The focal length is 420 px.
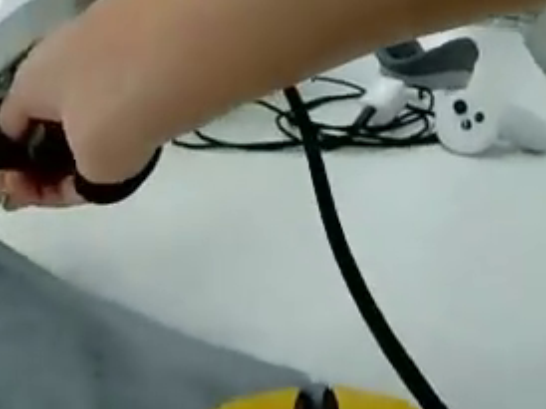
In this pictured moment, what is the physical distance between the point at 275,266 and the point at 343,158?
0.162 m

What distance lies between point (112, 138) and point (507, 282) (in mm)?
231

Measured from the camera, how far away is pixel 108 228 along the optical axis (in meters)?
0.307

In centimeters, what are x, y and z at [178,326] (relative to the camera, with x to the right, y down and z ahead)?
(-5.3, 6.6, 22.2)

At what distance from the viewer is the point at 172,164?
0.398 m

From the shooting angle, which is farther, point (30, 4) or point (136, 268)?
point (136, 268)

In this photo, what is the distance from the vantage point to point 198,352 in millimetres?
205

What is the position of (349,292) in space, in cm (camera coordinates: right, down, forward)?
(4.1, 4.8, 22.7)

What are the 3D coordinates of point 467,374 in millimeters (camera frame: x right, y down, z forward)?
(92, 83, 178)

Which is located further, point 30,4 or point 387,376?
point 387,376

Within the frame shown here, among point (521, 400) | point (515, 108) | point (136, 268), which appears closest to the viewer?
point (521, 400)

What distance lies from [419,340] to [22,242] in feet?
0.966

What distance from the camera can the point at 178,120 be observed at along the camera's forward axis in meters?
0.116

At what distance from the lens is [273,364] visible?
0.196m

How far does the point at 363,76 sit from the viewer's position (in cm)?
62.8

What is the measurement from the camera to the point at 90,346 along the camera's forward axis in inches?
8.22

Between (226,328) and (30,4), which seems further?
(226,328)

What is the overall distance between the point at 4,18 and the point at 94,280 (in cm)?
17.2

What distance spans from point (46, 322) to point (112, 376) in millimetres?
66

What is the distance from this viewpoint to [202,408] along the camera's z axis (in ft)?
0.579

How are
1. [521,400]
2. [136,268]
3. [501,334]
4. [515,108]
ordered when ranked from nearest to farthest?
[521,400] → [501,334] → [136,268] → [515,108]

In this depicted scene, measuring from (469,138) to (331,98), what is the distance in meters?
0.208

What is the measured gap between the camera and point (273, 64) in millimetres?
100
